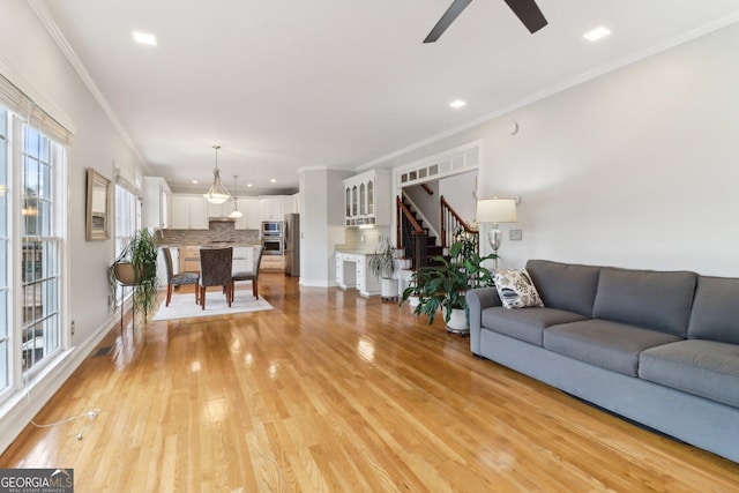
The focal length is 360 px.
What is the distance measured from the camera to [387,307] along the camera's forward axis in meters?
5.74

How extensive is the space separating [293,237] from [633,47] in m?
8.28

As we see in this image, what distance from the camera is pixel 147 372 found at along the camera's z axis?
3035 millimetres

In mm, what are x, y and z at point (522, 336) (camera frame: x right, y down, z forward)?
(1247, 734, 2912)

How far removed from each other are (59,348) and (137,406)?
112 centimetres

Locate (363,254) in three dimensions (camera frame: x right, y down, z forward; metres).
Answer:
(-0.12, 0.15, 6.81)

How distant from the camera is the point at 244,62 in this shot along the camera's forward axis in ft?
10.5

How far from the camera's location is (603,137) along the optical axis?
3383 millimetres

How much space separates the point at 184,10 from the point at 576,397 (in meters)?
3.88

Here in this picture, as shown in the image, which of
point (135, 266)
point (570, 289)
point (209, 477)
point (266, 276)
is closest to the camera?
point (209, 477)

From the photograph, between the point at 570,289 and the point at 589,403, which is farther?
the point at 570,289

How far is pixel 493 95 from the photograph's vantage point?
3.99 metres

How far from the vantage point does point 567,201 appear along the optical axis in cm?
370

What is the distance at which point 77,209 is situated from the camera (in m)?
3.27

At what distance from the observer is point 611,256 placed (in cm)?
333

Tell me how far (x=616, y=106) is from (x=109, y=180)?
5431mm

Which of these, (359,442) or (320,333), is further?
(320,333)

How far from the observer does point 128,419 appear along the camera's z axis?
2244mm

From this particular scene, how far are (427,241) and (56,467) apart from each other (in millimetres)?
6469

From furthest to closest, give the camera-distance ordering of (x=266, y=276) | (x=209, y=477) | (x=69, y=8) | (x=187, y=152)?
(x=266, y=276) > (x=187, y=152) > (x=69, y=8) > (x=209, y=477)

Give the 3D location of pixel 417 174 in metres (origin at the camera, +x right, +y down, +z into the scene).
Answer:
(0.82, -1.22, 6.11)

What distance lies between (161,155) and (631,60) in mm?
7221
